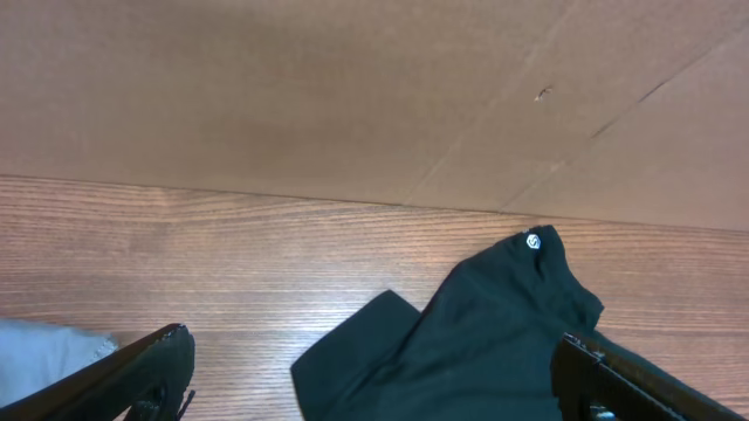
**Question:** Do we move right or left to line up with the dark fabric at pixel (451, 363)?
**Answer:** Right.

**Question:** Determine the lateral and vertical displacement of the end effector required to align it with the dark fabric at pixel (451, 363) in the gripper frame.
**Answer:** Right 8.6 cm; down 27.8 cm.

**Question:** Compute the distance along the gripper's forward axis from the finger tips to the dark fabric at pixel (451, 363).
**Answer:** 24.7 cm.

